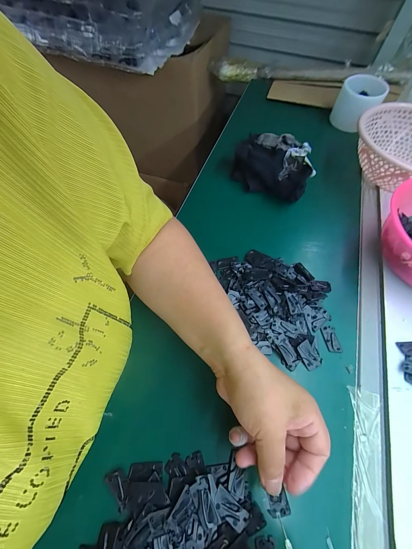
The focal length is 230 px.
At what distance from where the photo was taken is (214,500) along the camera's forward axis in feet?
0.710

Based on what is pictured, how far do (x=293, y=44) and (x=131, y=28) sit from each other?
0.538 m

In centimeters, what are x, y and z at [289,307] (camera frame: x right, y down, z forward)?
(11.0, 4.4, 30.8)

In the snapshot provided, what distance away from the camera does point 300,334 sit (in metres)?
0.295

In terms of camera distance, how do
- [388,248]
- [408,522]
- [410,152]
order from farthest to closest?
[410,152] > [388,248] > [408,522]

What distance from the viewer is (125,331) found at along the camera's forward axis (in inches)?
8.65

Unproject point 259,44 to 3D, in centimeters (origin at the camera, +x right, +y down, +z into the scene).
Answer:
(17.9, -76.4, 77.5)

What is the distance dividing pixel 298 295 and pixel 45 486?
0.306 metres

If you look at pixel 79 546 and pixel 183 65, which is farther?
pixel 183 65

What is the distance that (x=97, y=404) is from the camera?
19.5 cm

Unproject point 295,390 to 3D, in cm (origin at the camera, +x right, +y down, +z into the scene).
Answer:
(8.0, 10.5, 21.0)

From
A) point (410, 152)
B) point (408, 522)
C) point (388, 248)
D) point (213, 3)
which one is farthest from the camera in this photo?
point (213, 3)

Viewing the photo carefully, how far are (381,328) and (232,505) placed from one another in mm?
267

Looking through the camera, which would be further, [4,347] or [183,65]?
[183,65]

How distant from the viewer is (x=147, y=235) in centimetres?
25.3

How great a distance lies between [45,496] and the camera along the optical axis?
16.0cm

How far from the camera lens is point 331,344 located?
0.973ft

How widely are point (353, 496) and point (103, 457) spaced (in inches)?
9.87

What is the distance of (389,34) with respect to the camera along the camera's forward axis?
55.0 cm

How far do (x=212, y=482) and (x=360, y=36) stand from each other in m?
1.082

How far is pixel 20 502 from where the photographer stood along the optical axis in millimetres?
147

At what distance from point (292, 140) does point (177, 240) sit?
35.6 centimetres
